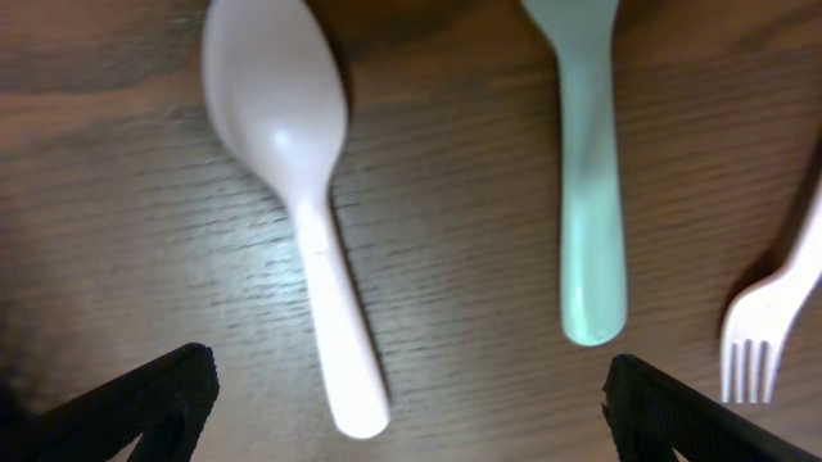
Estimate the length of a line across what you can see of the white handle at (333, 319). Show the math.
Physical size ≈ 1.6 cm
Edge pixels: (314, 324), (359, 313)
Size in the image = sqrt((359 - 314)^2 + (324 - 313)^2) = 46 px
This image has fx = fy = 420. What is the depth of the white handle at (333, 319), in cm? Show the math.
Distance from the camera = focal length * physical size / size in the image = 420 * 1.6 / 46 = 14.6 cm
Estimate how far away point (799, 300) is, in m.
0.15
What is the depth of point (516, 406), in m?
0.17
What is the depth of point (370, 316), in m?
0.14
